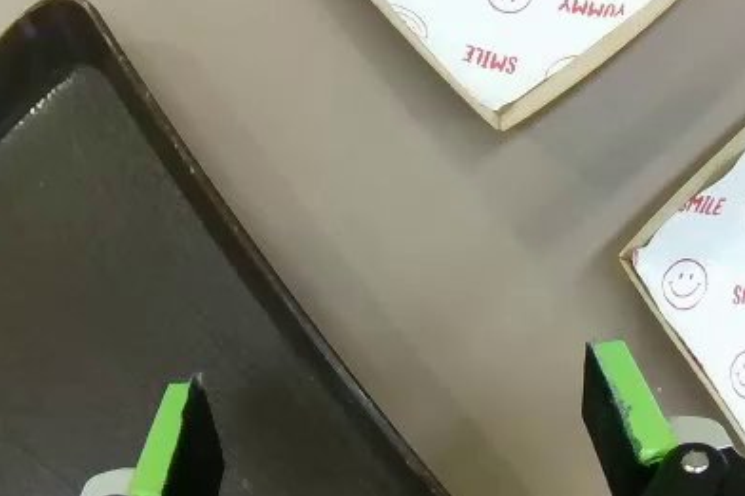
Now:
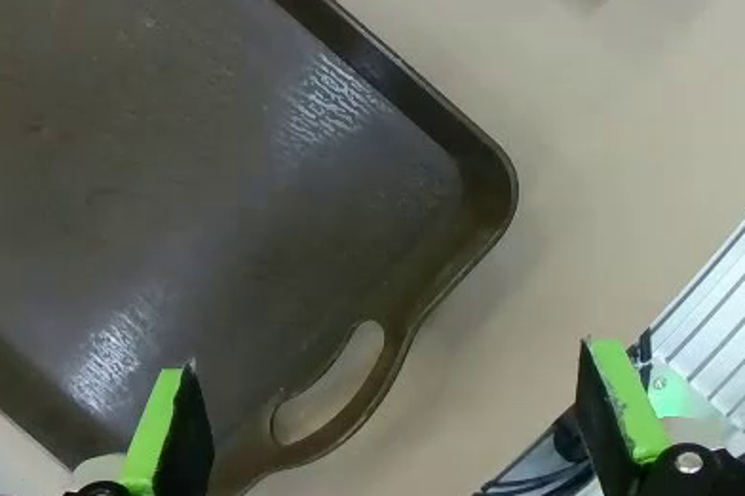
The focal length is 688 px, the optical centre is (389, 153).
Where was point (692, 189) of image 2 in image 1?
out of view
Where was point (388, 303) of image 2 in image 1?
out of view
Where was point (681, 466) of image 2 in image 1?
on the gripper
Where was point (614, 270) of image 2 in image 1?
out of view
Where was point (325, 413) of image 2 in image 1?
out of view
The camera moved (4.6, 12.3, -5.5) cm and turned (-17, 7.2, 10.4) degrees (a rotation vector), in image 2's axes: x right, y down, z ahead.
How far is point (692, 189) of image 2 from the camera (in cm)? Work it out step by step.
In image 1: out of view, so can't triangulate
Estimated depth ≈ 32.6 cm
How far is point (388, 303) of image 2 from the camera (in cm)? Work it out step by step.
In image 1: out of view, so can't triangulate
Estimated depth ≈ 32.7 cm
